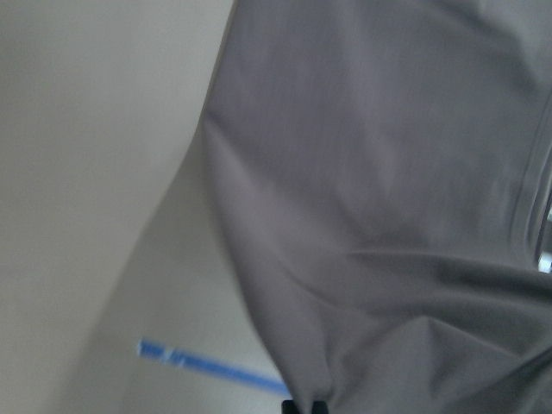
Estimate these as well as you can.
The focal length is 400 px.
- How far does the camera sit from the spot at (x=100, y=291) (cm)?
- 28.4 cm.
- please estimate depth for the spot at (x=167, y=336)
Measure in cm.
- 30.0 cm.
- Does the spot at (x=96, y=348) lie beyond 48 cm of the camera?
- No.
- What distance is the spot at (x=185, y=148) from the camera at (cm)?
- 29.7 cm.
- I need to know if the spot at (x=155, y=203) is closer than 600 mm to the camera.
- Yes.
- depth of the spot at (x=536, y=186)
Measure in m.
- 0.394 m.
